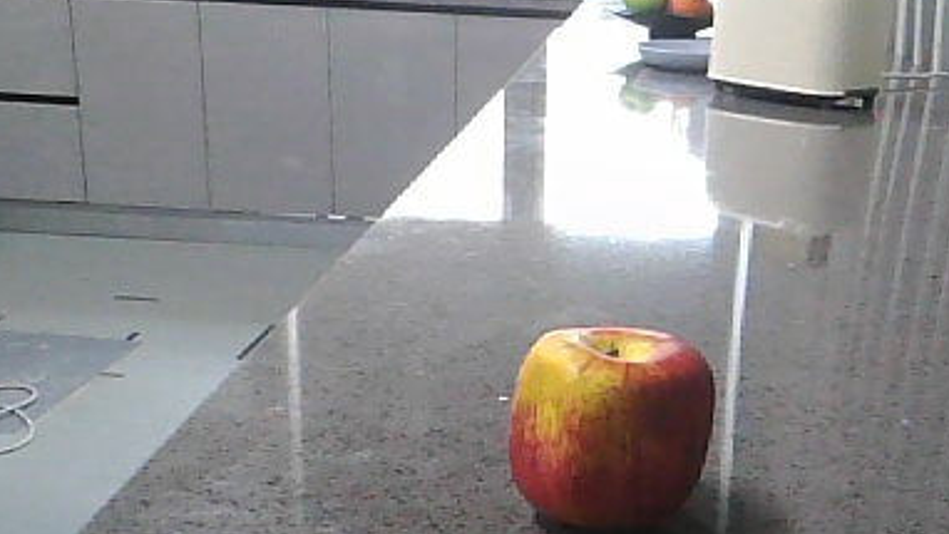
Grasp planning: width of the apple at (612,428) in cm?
Roughly 7.1 cm.
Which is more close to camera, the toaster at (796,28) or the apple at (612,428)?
The apple is in front.
